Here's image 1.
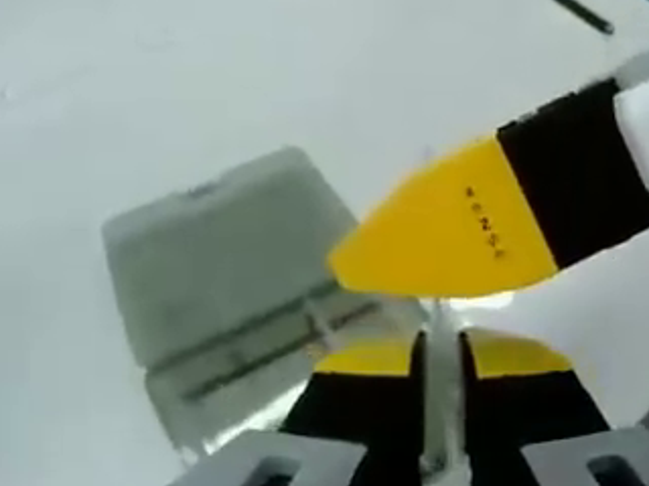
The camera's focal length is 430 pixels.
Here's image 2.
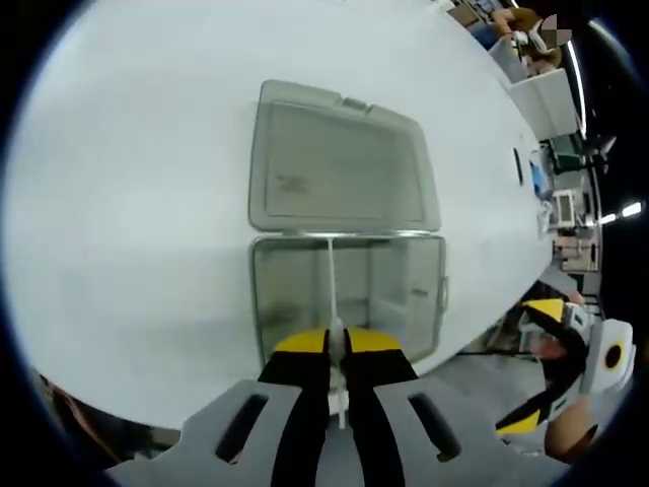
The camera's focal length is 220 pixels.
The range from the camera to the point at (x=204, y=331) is 5.3in.
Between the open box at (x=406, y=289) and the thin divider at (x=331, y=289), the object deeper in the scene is the open box.
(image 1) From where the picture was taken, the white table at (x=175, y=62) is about 17.1in away.
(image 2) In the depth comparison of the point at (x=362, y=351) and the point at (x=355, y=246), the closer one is the point at (x=362, y=351).
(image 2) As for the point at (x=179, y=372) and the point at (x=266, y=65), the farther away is the point at (x=266, y=65).
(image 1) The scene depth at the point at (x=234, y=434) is 9.7in.
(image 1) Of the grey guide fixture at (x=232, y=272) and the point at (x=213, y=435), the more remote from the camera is the grey guide fixture at (x=232, y=272).
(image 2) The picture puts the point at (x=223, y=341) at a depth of 5.5in.
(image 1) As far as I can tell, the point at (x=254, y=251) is 11.5in from the camera.
